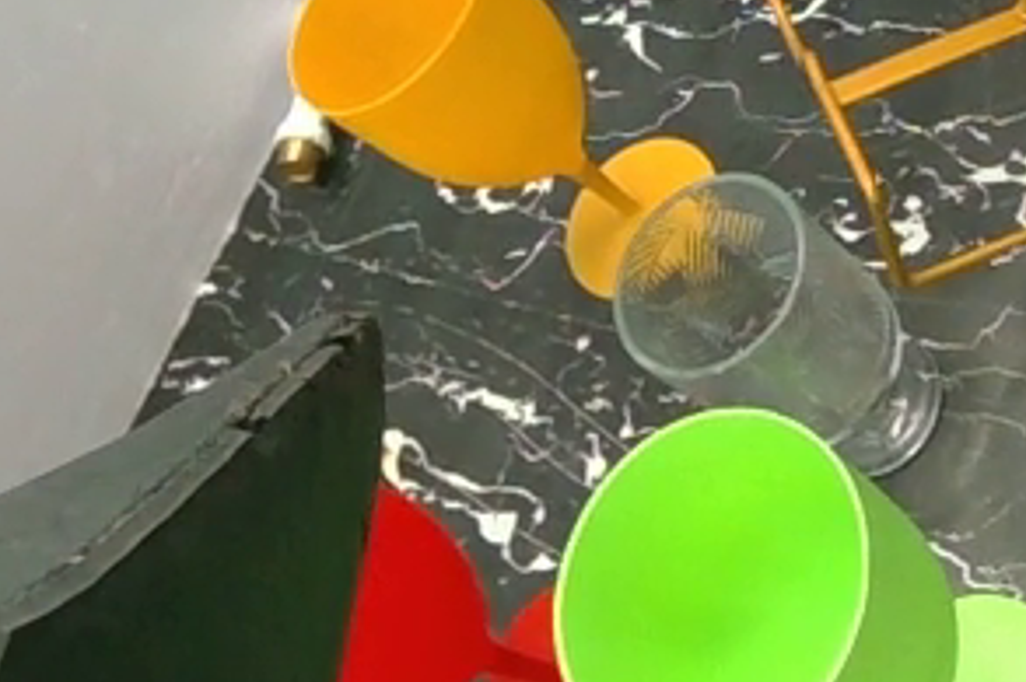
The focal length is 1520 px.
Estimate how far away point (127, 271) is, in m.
0.746
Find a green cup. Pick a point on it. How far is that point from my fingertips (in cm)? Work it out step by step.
Where the fingertips would meet: at (697, 356), depth ≈ 14.9 cm
Green cup: at (754, 599), depth ≈ 40.7 cm
Forward = object depth − fingertip depth = 40.7 − 14.9 = 25.8 cm
Right of the fingertips ≈ 1.1 cm
Down from the fingertips ≈ 9.6 cm
Straight-line distance = √(forward² + right² + down²) = √(25.8² + 1.1² + 9.6²) = 27.6 cm
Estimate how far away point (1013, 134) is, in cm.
56.2
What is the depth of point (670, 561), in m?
0.387
